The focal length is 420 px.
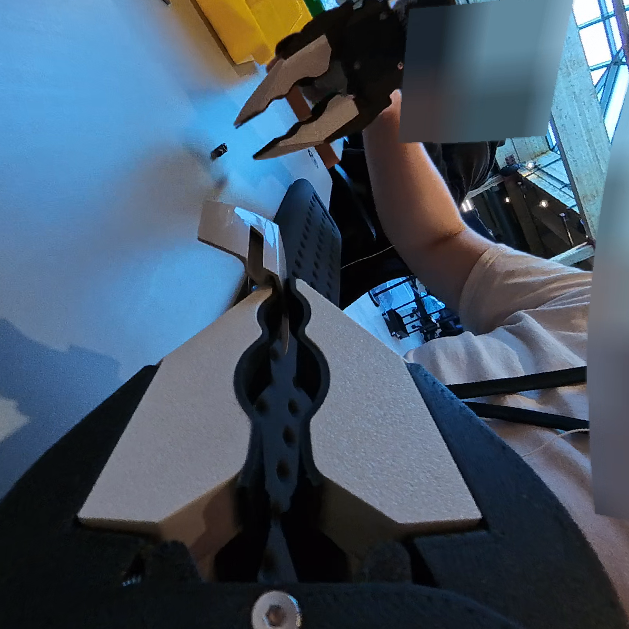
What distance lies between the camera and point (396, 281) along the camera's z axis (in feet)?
14.764

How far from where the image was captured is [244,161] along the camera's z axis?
0.416 metres

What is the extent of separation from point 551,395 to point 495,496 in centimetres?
31.7

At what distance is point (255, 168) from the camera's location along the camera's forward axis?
17.19 inches

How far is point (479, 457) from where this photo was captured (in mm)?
75

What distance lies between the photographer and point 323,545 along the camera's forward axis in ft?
0.642

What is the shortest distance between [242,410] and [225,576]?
3.60 inches

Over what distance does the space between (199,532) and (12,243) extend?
0.134 m

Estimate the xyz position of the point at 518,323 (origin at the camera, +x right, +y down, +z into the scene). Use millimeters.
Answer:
(198, 10, 427)

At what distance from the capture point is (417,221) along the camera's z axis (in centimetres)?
54.8

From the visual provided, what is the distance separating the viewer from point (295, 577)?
17.0cm

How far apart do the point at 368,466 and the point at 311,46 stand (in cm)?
37.6

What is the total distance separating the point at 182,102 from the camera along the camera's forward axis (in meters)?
0.344

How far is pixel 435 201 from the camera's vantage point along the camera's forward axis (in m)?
0.537

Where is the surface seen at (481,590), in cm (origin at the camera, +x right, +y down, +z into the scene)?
(2.2, 3.7, 5.7)

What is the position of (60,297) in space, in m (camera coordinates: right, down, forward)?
(-0.096, -0.006, 0.154)
